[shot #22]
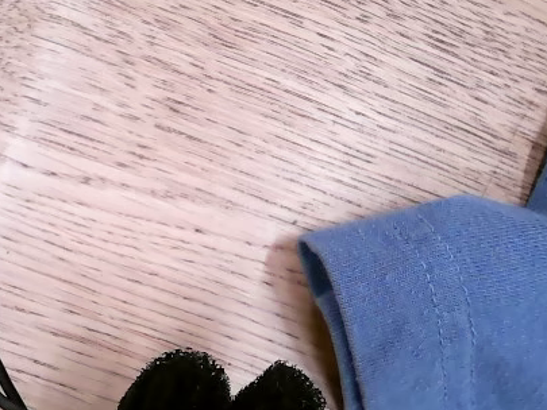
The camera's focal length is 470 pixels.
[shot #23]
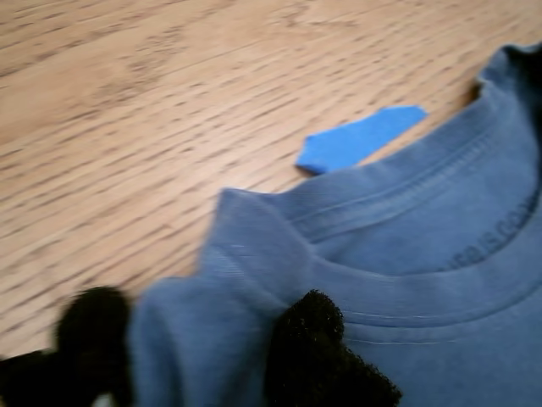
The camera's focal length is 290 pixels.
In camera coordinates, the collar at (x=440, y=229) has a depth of 0.113 m.
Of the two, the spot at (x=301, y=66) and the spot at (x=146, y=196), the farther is the spot at (x=301, y=66).
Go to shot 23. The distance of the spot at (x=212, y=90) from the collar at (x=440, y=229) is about 0.106 m.
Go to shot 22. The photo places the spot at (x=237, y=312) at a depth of 0.111 m.
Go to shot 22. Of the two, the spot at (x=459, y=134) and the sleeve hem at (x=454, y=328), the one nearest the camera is the sleeve hem at (x=454, y=328).
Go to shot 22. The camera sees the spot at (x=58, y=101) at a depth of 0.103 m.
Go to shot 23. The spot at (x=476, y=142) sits 0.129 m from the camera.
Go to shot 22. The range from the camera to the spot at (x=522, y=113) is 0.138 m.
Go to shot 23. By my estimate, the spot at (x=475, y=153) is 0.127 m from the camera.
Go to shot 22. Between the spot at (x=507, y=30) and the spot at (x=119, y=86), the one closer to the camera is the spot at (x=119, y=86).
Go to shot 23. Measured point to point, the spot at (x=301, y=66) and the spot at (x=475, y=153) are 0.086 m apart.
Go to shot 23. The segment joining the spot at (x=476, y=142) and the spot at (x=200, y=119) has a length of 0.118 m.
